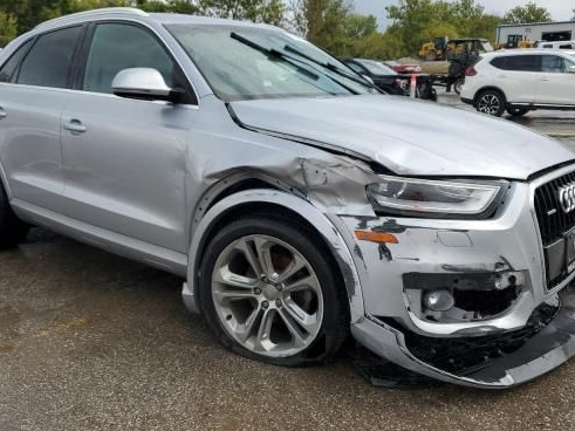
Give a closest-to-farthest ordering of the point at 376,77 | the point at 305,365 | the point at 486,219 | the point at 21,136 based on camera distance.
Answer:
1. the point at 486,219
2. the point at 305,365
3. the point at 21,136
4. the point at 376,77

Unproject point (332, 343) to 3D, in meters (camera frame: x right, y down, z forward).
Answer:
(0.19, 0.55, 2.76)

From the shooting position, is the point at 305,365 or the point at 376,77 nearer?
the point at 305,365

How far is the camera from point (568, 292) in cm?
336

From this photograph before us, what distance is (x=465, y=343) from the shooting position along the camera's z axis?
2.74m

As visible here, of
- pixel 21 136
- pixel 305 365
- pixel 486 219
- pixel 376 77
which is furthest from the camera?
pixel 376 77

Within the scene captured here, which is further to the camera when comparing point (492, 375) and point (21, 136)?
point (21, 136)

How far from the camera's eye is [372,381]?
281 cm

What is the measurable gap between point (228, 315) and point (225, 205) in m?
0.55

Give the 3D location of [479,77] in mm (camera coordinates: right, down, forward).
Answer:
(4905, -3516, 16332)

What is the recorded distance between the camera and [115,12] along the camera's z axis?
3857mm

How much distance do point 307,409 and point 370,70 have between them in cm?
1611

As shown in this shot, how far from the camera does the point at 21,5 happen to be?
64405 millimetres

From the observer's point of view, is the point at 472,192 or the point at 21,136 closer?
the point at 472,192

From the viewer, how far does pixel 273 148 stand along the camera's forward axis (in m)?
2.80

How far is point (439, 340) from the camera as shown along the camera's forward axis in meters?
2.70

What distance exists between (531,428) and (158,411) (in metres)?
1.49

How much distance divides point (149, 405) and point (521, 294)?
1.60m

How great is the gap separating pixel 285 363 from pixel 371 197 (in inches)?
36.1

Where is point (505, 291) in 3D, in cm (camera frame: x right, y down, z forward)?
(87, 30, 259)

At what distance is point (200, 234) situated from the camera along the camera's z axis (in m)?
3.02

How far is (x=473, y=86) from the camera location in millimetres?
16430

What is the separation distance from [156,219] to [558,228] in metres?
1.93
